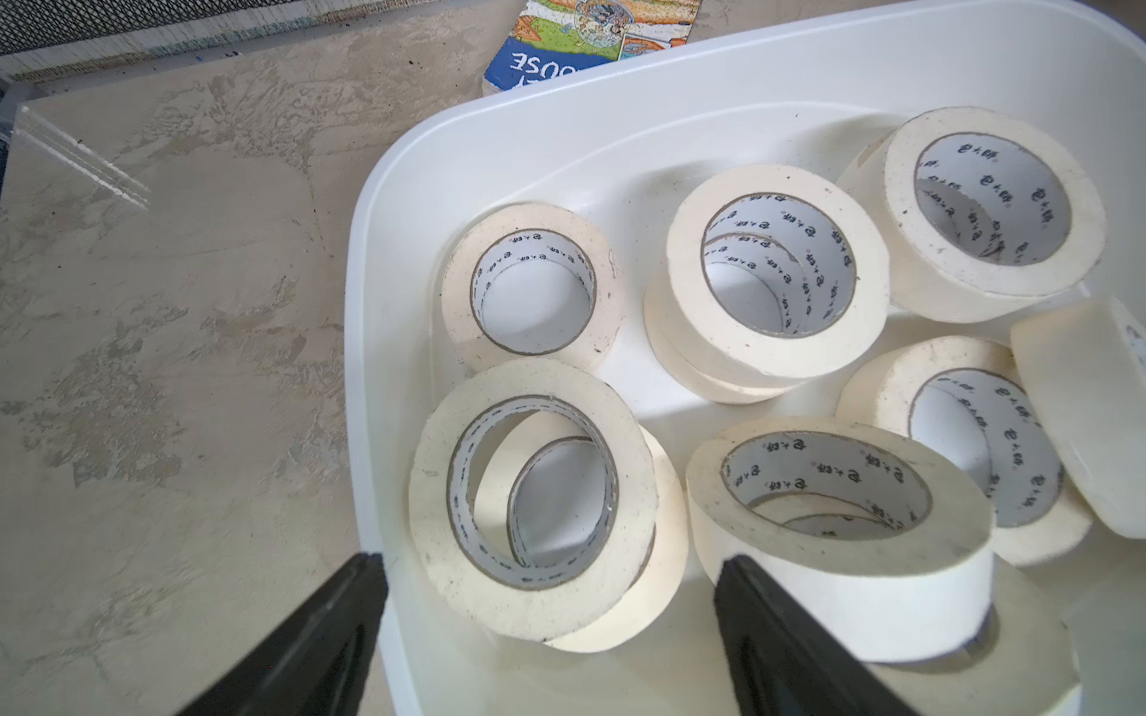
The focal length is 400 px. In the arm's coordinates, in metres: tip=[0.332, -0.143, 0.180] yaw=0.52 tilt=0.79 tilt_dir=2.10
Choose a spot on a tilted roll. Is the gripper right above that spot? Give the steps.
Tilted roll: at (533, 496)
Where the gripper would land: (564, 525)
Offset right in the image ≈ -0.019 m
Offset up in the image ≈ 0.015 m
Image right, in the arm's axes = (cos(yaw), sin(yaw)) = (cos(0.52), sin(0.52)) = (0.868, 0.497)
Image up, in the arm's axes = (-sin(yaw), cos(yaw)) = (-0.497, 0.868)
Move = offset right * image right + offset up * image up = -0.019 * (0.868, 0.497) + 0.015 * (-0.497, 0.868) = (-0.024, 0.004) m
New position = tip + move = (0.332, -0.143) + (-0.024, 0.004) = (0.308, -0.139) m
Distance to move = sqrt((-0.024)^2 + 0.004^2) = 0.024 m
Lined up (within 0.02 m)? 0.024 >= 0.02, so no
